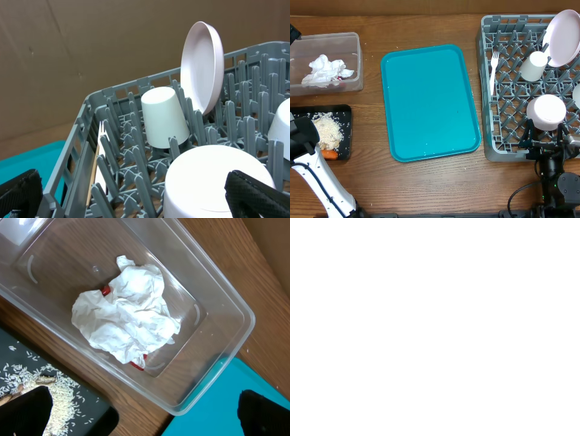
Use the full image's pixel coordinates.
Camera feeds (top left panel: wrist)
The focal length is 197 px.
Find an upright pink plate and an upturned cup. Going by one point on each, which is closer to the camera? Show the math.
Upright pink plate: pixel (203, 63), depth ≈ 39.1 cm
Upturned cup: pixel (164, 118), depth ≈ 30.3 cm
Compare the depths: 30.3 < 39.1
Closer: upturned cup
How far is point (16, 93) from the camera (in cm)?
60.8
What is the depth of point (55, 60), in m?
0.568
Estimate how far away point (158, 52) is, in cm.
57.0
